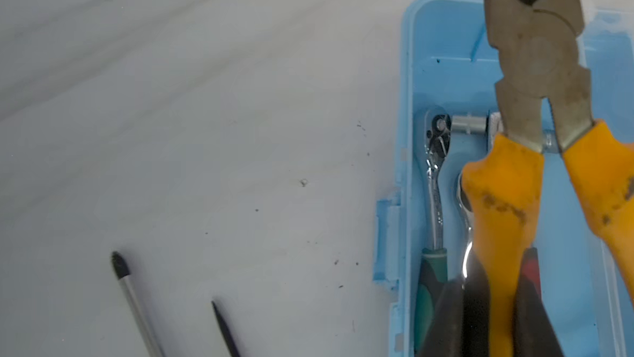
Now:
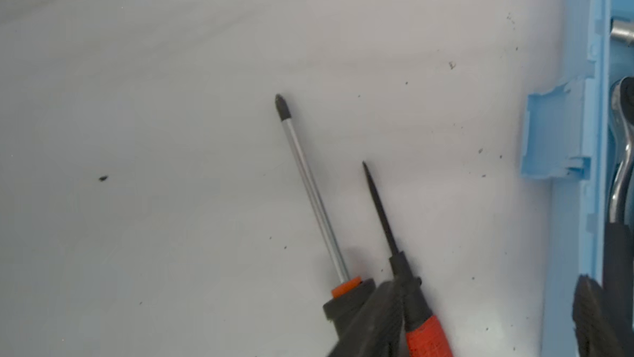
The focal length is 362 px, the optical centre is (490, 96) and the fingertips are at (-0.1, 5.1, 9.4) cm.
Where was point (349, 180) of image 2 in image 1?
[199, 322]
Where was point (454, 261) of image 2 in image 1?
out of view
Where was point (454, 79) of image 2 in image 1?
[306, 196]
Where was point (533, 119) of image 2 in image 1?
[381, 225]
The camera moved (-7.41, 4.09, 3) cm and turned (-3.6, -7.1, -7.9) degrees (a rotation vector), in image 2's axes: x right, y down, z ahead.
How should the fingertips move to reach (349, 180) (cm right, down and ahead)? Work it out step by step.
Match in image 1: (199, 322)
Lens distortion: small
Without the rotation = (199, 322) rotated by (3.6, 7.1, 7.9) degrees = (251, 240)
Parallax in x = 251 − 349 = -98 px
Pixels from centre = 251 − 490 = -239 px
Depth = (focal length × move right − pixels from centre × move ahead) ÷ parallax = (362 × (-7.41) − (-239) × 3) ÷ (-98) = (-2682.42 − (-717)) ÷ (-98) = -1965.42 ÷ (-98) = 20.1 cm
Right of the camera ≈ -7.8 cm
Down from the camera ≈ 4.4 cm
Offset = (right, down, depth) − fingertips = (-7.8, 4.4, 20.1) − (-0.1, 5.1, 9.4) = (-7.7, -0.7, 10.7) cm
Between the fingers? no
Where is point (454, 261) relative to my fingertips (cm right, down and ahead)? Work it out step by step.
Match in image 1: out of view, so can't triangulate
Depth ≈ 19.9 cm
Right of the camera ≈ -2.0 cm
Down from the camera ≈ 8.5 cm
Offset = (right, down, depth) − fingertips = (-2.0, 8.5, 19.9) − (-0.1, 5.1, 9.4) = (-1.9, 3.4, 10.5) cm
Between the fingers? no
